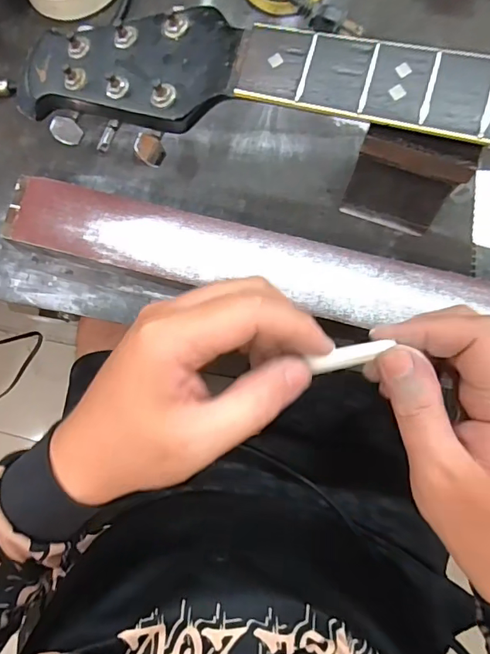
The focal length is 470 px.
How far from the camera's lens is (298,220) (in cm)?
36.9

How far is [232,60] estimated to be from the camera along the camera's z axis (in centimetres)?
28.2

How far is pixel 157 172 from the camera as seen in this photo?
37.6cm

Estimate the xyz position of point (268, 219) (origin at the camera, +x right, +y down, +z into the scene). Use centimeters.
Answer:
(1.6, -8.1, 37.0)

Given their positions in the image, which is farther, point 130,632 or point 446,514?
point 130,632

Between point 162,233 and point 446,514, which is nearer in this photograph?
point 446,514

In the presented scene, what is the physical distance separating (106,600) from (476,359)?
27.9cm

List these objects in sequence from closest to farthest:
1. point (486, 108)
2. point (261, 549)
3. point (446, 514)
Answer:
point (446, 514) → point (486, 108) → point (261, 549)

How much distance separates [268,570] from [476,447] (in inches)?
6.66

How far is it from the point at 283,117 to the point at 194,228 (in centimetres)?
12.3

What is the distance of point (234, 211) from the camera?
14.58 inches

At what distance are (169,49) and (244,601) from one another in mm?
348

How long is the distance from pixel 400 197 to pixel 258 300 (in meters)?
0.164

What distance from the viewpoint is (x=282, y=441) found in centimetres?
52.4

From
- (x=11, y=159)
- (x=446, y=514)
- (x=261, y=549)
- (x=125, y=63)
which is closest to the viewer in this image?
(x=446, y=514)

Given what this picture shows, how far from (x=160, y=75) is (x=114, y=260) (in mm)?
121

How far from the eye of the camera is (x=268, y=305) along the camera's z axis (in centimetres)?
22.1

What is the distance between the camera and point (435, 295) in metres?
0.328

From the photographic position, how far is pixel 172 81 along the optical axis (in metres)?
0.291

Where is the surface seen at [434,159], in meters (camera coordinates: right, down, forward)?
(0.102, -0.091, 0.277)

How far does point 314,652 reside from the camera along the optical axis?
10.43 inches

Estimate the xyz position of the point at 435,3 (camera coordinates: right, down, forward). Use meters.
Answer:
(0.144, -0.247, 0.398)

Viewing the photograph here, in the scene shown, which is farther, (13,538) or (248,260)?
(248,260)
